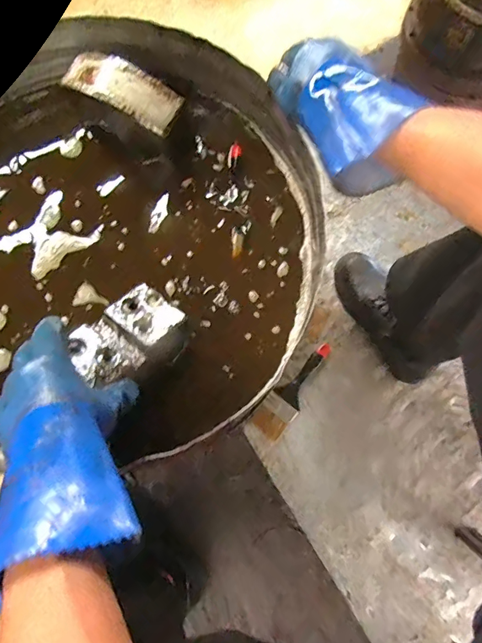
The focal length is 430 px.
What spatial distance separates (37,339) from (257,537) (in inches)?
21.68

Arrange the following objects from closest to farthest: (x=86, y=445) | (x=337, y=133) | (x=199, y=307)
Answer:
1. (x=86, y=445)
2. (x=337, y=133)
3. (x=199, y=307)

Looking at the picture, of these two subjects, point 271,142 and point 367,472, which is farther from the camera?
point 367,472

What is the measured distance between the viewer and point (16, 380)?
375 mm

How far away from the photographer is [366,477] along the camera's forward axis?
776mm

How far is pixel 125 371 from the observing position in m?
0.43

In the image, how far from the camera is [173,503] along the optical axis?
0.76 m

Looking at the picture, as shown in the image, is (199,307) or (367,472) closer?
(199,307)

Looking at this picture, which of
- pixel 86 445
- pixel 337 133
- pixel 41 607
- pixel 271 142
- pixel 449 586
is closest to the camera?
pixel 41 607

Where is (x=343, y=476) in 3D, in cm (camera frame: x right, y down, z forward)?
(18.4, 27.9, 77.2)

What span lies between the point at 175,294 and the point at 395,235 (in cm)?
56.4

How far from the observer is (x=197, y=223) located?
0.59 meters

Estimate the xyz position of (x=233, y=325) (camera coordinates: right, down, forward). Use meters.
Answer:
(-0.010, 0.005, 0.553)

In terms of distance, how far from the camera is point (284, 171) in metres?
0.61

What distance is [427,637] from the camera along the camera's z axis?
2.329 ft

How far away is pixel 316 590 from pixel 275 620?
83mm

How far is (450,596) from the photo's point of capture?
72.4 cm

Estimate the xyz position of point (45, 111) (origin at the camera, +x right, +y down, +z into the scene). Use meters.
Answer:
(-0.291, -0.313, 0.640)

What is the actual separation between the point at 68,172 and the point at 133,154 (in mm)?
96

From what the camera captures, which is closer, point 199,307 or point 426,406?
point 199,307

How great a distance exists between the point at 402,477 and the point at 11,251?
0.74 m

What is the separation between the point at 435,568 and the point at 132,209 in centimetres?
76.5

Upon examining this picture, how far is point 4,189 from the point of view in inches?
23.90
